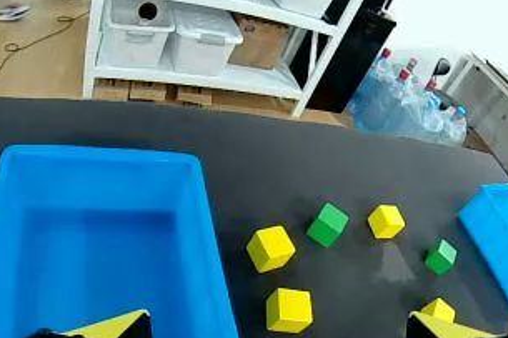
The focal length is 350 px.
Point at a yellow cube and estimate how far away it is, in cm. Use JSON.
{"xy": [270, 247], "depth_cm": 31.6}
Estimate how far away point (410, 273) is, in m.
0.406
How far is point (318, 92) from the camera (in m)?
1.921
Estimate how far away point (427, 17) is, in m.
2.213
